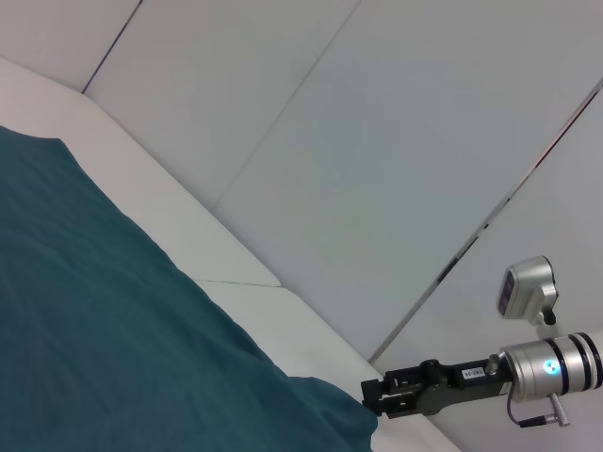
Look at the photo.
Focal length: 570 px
Need the farther of pixel (x=220, y=31) and pixel (x=490, y=24) from the camera.
pixel (x=220, y=31)
Give me the direct distance from pixel (x=122, y=40) to pixel (x=152, y=72). I need it in millimetres. Digits only.
94
Which one is more in the foreground, pixel (x=102, y=327) or pixel (x=234, y=172)?
pixel (x=102, y=327)
Is pixel (x=122, y=40) in front of pixel (x=206, y=246), as seen from the camera?
No.
